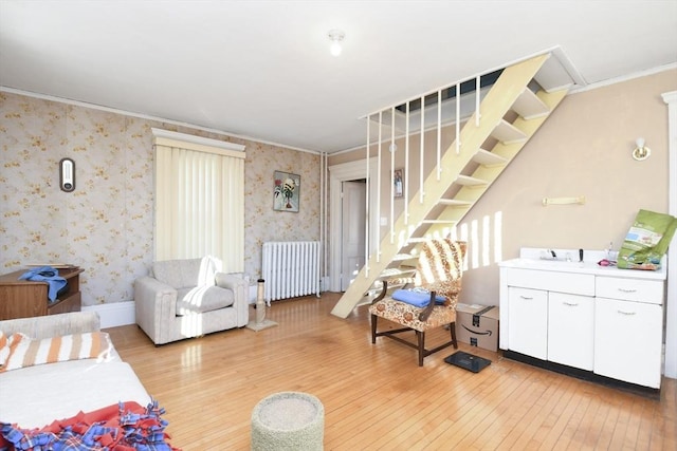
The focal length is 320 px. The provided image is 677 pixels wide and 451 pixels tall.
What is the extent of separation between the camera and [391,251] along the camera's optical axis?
132 inches

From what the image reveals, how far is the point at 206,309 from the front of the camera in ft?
11.0

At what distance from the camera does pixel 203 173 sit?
4.21 metres

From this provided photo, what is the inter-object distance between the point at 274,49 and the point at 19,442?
2452 millimetres

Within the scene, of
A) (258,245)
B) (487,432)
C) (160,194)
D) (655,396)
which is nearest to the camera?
(487,432)

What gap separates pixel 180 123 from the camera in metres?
4.07

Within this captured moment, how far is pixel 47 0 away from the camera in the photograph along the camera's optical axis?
185 cm

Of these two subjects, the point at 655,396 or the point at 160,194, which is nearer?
the point at 655,396

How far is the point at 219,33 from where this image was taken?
2.16m

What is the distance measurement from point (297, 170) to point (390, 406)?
13.1 feet

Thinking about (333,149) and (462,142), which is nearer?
(462,142)

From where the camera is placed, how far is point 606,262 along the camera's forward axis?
2.62m

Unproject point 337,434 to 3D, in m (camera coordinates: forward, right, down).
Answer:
(1.81, 0.00, 1.18)

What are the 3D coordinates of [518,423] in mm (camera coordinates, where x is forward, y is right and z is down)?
(1918, 1084, 1189)

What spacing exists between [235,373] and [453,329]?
199 centimetres

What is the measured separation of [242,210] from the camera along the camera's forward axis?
15.1 feet

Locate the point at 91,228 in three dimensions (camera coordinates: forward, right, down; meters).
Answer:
(3.50, -2.71, 0.03)

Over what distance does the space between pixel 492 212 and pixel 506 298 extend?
110cm

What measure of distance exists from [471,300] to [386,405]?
2.02 metres

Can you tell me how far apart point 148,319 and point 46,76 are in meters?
2.39

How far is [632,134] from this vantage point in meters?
2.69

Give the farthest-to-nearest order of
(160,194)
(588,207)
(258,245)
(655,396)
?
(258,245)
(160,194)
(588,207)
(655,396)

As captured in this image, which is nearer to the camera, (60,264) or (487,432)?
(487,432)
